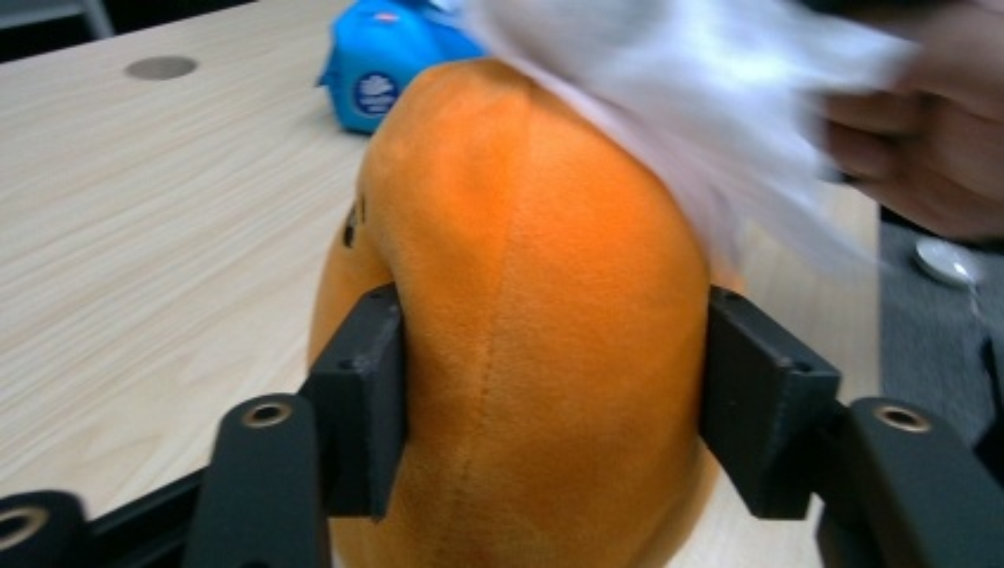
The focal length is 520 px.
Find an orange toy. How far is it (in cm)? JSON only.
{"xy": [524, 230], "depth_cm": 7.8}
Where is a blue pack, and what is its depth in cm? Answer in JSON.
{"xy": [396, 36], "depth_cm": 30.8}
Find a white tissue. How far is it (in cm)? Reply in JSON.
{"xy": [699, 76], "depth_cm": 8.7}
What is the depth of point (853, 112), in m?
0.152
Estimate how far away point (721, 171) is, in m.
0.091
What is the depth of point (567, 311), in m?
0.078
